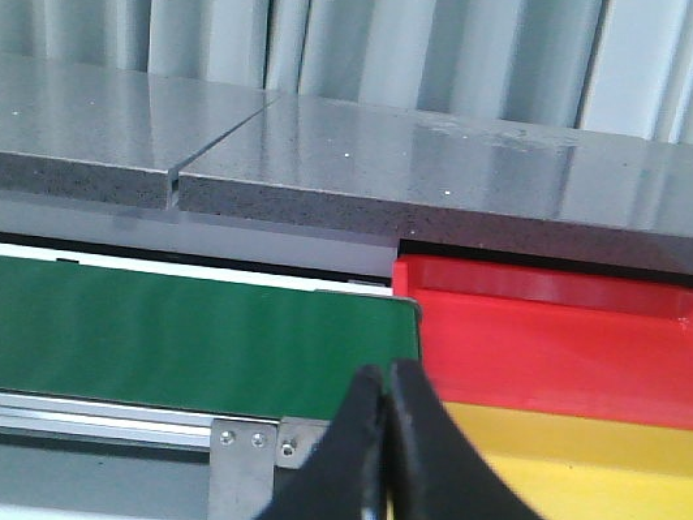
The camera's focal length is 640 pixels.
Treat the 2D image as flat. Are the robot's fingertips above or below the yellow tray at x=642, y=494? above
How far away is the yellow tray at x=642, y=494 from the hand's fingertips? approximately 0.352 meters
